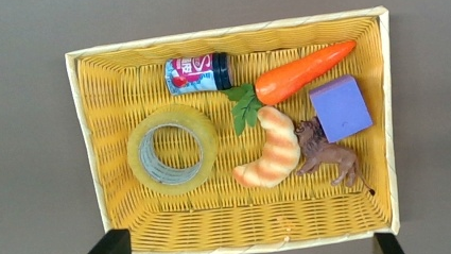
- to point at the purple block how must the gripper move in left right and up down
Round it. Answer in a sentence.
- The in-plane displacement between the gripper axis and the purple block amounts to 8 centimetres right and 1 centimetre up.
- From fingertips to the tape, what's the distance? Round it. Answer in a sentence.
- Measured at the fingertips, my distance to the tape is 41 centimetres.
- is it lined up with the striped croissant toy within 3 centimetres or not
Reply YES or NO.
- NO.
- Distance the end effector must still advance to draw level with the purple block? Round it. Answer in a sentence.
- The along-axis distance from the fingertips to the purple block works out to 34 centimetres.
